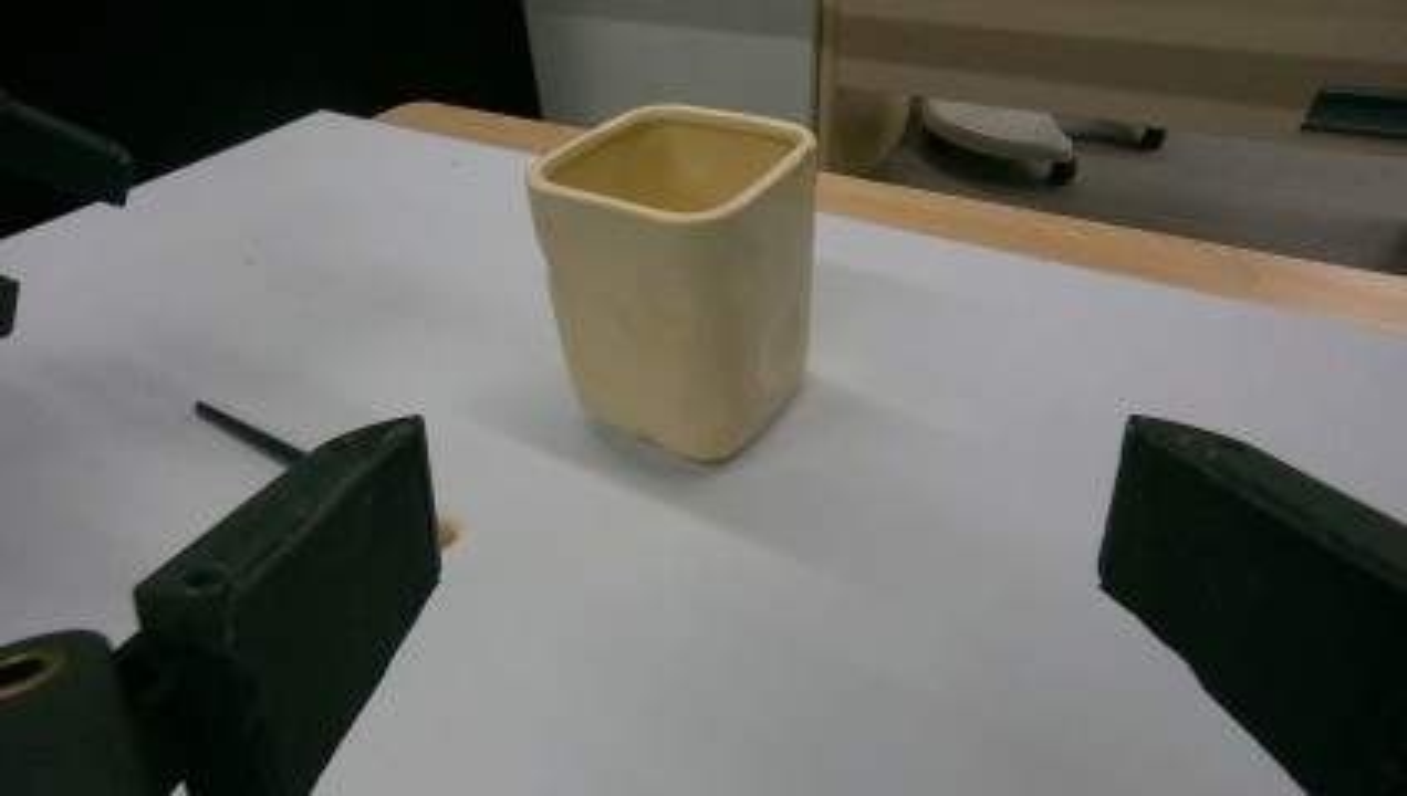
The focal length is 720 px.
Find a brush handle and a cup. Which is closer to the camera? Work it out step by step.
Brush handle: at (250, 436), depth ≈ 31.0 cm
Cup: at (678, 280), depth ≈ 22.3 cm
Depths: 22.3 < 31.0
Answer: cup
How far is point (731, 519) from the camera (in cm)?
26.2
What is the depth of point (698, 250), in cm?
21.6
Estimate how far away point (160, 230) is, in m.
0.476
